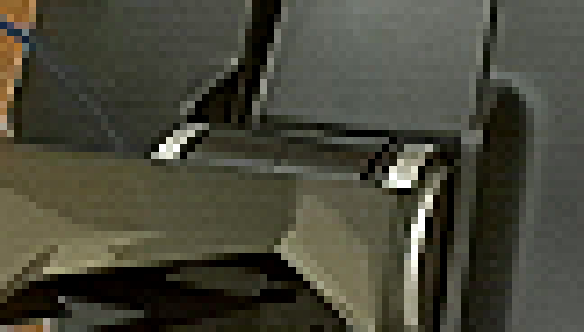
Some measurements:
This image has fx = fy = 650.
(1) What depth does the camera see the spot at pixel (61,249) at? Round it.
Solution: 0.19 metres
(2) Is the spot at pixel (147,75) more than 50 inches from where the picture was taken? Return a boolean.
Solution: false
